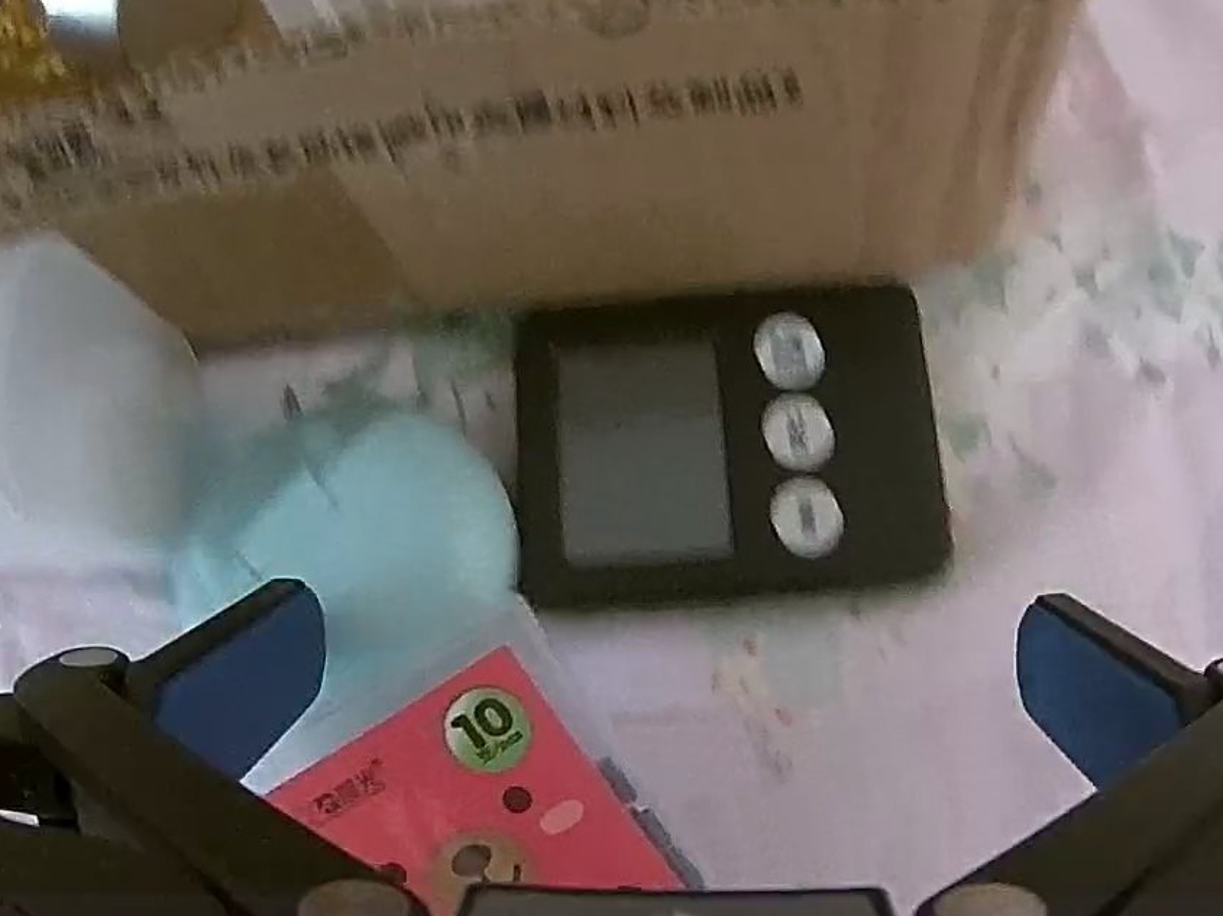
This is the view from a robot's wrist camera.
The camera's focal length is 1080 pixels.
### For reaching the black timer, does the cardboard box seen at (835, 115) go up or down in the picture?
down

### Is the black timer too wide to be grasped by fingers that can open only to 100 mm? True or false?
false

